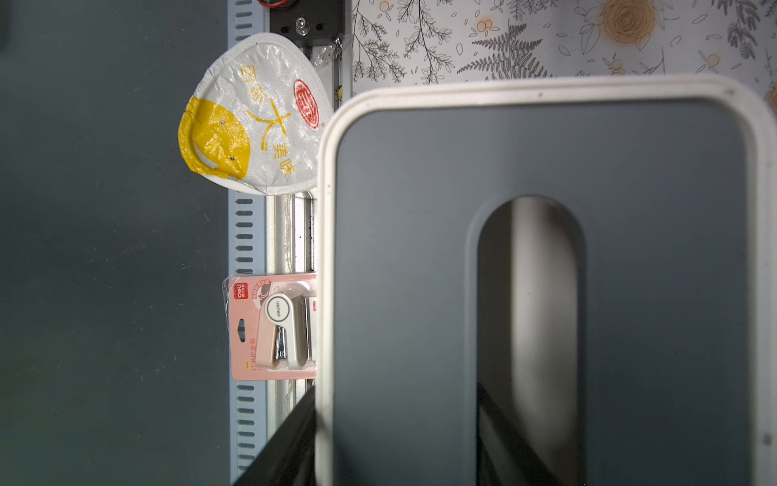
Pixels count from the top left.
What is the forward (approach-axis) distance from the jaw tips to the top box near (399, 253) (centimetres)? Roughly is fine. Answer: 1 centimetre
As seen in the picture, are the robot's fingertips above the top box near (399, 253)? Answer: No
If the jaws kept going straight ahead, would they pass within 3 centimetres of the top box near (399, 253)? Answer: No
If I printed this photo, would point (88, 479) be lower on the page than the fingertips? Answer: Yes
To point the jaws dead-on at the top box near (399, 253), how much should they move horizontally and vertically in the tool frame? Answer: 0.1 centimetres right / 5.0 centimetres up
